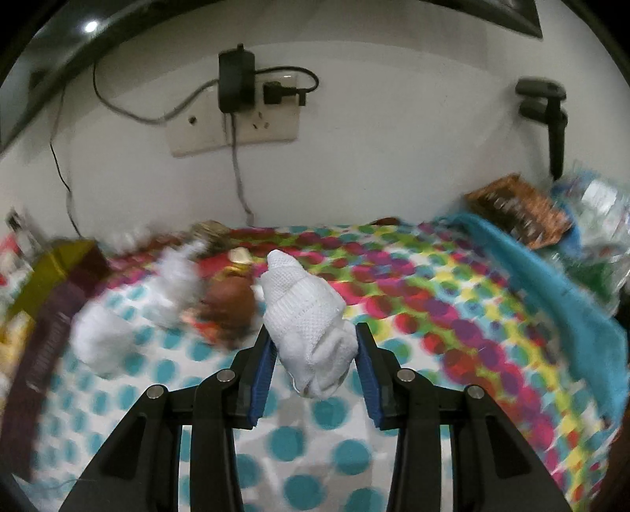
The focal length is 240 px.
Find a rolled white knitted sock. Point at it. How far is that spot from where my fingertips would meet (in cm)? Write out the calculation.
Where the fingertips would meet: pixel (316, 334), depth ~ 12.9 cm
Rolled white knitted sock: pixel (304, 315), depth ~ 9.6 cm
Forward = object depth - fingertip depth = 9.6 - 12.9 = -3.3 cm
Right of the fingertips ~ -0.5 cm
Down from the fingertips ~ -1.7 cm
Distance = sqrt(forward**2 + right**2 + down**2) = sqrt((-3.3)**2 + (-0.5)**2 + (-1.7)**2) = 3.7 cm
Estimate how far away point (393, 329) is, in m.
0.189
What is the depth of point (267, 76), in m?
0.208
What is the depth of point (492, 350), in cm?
15.9
